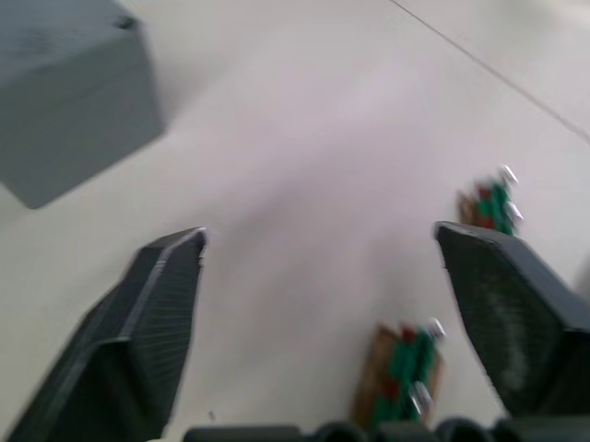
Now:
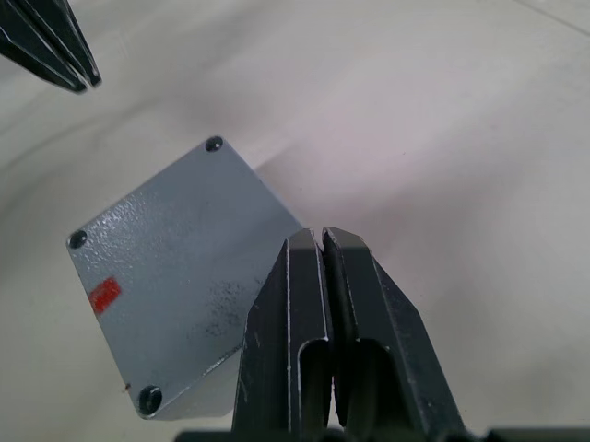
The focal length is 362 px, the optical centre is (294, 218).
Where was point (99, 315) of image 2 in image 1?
out of view
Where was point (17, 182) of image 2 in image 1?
out of view
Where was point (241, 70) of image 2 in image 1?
out of view
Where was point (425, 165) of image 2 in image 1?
[236, 39]
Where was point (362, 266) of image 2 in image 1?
on the gripper
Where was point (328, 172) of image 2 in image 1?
[153, 35]
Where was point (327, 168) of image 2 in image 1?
[152, 32]
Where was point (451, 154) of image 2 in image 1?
[256, 34]
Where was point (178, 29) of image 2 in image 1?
out of view
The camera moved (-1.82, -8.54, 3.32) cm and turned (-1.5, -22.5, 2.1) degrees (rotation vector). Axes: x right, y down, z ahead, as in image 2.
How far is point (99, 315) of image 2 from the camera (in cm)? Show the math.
Same point in image 1: out of view, so can't triangulate
Depth: about 11.7 cm
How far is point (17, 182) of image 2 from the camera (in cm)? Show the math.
Same point in image 1: out of view, so can't triangulate
Depth: about 24.0 cm
